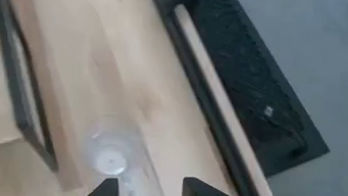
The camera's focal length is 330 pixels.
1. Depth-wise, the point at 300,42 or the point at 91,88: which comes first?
The point at 91,88.
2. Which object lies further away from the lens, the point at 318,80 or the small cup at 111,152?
The point at 318,80.
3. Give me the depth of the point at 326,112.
156.5cm.
